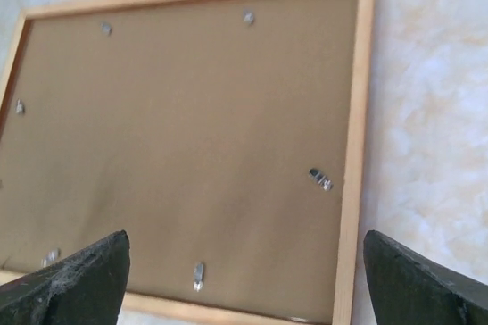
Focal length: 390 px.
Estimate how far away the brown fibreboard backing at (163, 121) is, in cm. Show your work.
Real size ≈ 31.2 cm
Edge pixels: (150, 294), (173, 3)
Size in pixels = √((173 − 150)² + (294 − 3)²) = 292 px
Depth = focal length × real size / size in pixels = 390 × 31.2 / 292 = 41.7 cm
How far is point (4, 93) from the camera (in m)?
0.46
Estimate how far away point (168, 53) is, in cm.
41.4
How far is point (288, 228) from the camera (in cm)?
33.3
